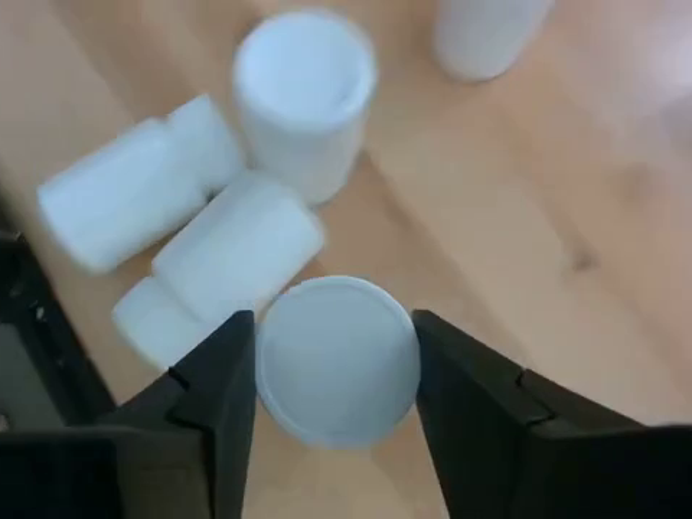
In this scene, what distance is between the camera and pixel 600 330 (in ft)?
0.624

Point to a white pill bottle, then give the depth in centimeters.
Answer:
(338, 362), 9.8 centimeters

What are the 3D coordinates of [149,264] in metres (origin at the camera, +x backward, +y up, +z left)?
(-0.185, -0.002, 0.081)

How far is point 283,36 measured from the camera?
0.431 ft

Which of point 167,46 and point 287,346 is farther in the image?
point 167,46

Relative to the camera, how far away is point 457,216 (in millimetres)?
197

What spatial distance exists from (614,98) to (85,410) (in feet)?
0.834

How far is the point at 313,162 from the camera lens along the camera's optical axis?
5.79 inches

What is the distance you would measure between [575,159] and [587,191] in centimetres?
1.4

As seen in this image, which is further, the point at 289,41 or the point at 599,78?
the point at 599,78

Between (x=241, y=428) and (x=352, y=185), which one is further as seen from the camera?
(x=352, y=185)

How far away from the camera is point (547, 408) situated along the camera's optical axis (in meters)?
0.066

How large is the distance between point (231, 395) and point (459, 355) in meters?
0.039

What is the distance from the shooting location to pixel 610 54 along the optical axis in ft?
0.712

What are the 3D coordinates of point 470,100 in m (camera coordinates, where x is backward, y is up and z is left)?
(-0.209, 0.069, -0.053)

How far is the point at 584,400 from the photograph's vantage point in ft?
0.224

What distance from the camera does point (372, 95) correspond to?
0.678 ft

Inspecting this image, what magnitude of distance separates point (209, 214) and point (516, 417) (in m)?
0.120
